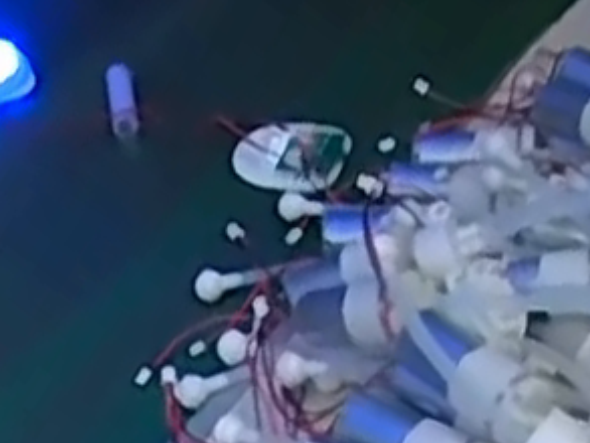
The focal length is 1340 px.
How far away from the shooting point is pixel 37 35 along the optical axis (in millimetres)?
779

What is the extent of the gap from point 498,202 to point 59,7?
31.4 cm

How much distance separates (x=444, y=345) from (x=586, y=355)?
6.8cm

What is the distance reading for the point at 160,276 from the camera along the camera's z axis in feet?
2.072

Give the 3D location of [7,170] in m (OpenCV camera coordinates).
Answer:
(-0.153, -0.027, 0.718)

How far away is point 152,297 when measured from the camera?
0.626 meters

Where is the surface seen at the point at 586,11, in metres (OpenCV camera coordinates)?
(0.170, -0.123, 0.773)

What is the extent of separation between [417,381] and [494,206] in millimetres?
131

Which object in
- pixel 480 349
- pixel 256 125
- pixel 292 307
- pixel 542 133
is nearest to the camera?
pixel 480 349

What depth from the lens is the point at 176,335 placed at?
596mm

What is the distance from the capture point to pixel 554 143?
62.5 centimetres

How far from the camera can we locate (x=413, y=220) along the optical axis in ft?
1.867

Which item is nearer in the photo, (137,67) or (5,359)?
(5,359)

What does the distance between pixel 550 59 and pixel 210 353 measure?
0.748ft

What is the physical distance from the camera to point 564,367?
0.502m

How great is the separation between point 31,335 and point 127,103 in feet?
0.541

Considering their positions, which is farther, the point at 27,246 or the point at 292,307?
the point at 27,246

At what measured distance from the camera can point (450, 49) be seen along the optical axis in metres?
1.185

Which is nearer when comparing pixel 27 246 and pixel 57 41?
pixel 27 246

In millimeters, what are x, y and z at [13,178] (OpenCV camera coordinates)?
(-149, -23, 711)

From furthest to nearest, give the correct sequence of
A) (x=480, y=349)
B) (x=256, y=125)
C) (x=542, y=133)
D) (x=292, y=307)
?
(x=256, y=125), (x=542, y=133), (x=292, y=307), (x=480, y=349)

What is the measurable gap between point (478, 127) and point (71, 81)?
0.808ft

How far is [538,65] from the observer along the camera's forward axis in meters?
0.665
